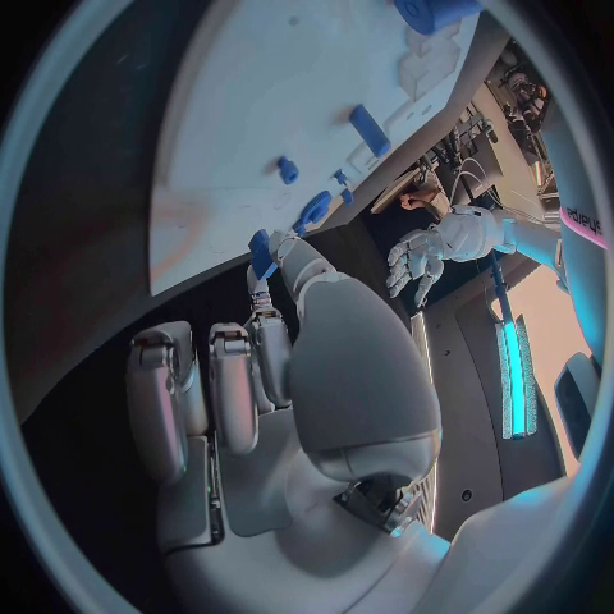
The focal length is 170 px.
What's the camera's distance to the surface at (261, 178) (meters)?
It's 0.115m away.

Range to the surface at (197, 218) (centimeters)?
Looks like 11.6cm.

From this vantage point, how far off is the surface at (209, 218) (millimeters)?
That's 126mm.

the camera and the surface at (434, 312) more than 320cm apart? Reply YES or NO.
NO.

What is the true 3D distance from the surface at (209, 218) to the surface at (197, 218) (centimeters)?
That's roughly 1.2cm.

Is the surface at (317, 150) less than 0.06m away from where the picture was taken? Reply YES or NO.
NO.

